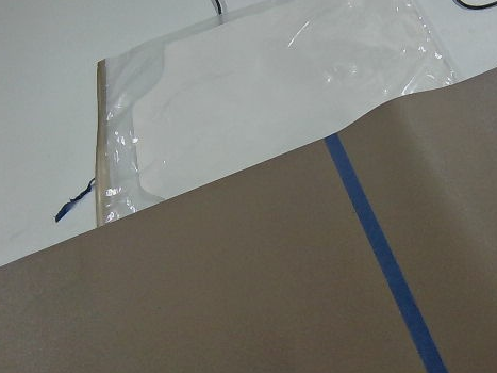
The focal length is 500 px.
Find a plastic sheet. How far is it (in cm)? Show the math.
Pixel: (215, 97)
Endpoints: (98, 144), (422, 16)
Size in pixels = √((422 − 98)² + (144 − 16)²) = 348 px
Actual size ≈ 37.6 cm
Depth = focal length × actual size ÷ size in pixels = 500 × 37.6 ÷ 348 = 54.0 cm
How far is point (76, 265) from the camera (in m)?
0.341
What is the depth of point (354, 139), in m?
0.345
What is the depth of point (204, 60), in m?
0.565
